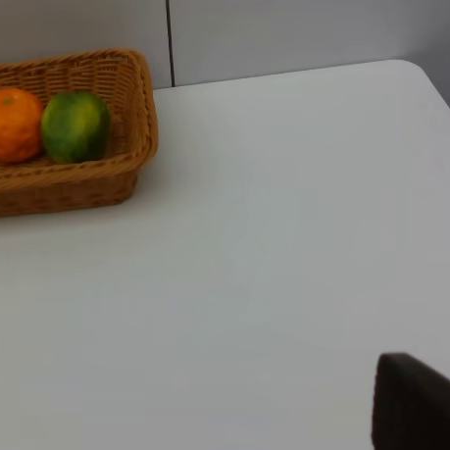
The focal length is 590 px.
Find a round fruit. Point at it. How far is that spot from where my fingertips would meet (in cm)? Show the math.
Where the fingertips would meet: at (167, 391), depth ≈ 12.0 cm
Round fruit: at (6, 122), depth ≈ 56.6 cm
Ahead = object depth - fingertip depth = 56.6 - 12.0 = 44.6 cm
Right of the fingertips ≈ -13.6 cm
Down from the fingertips ≈ -14.3 cm
Distance = sqrt(ahead^2 + right^2 + down^2) = sqrt(44.6^2 + (-13.6)^2 + (-14.3)^2) = 48.8 cm
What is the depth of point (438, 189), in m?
0.530
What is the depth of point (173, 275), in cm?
49.1
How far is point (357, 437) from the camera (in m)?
0.383
